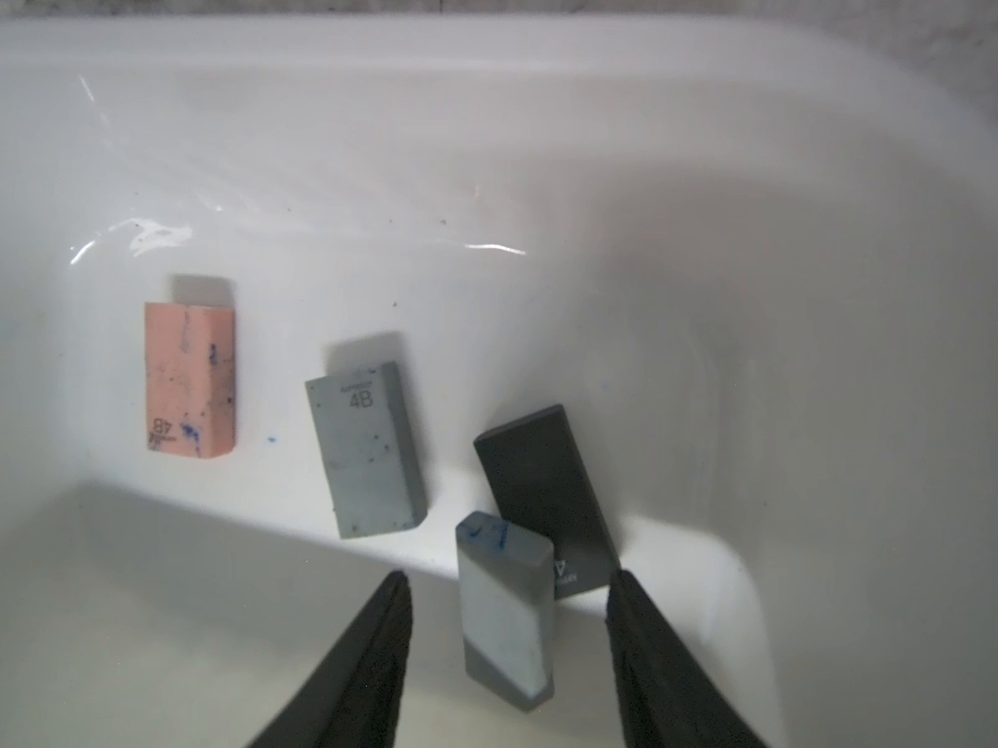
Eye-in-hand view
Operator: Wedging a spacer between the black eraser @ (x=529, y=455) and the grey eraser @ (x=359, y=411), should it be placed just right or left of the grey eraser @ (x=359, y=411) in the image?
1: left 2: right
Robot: 2
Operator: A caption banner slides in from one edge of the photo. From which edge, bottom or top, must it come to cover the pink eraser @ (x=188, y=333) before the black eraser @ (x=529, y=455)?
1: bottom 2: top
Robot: 2
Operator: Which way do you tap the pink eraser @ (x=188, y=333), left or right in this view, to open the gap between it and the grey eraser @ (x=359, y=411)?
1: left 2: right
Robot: 1
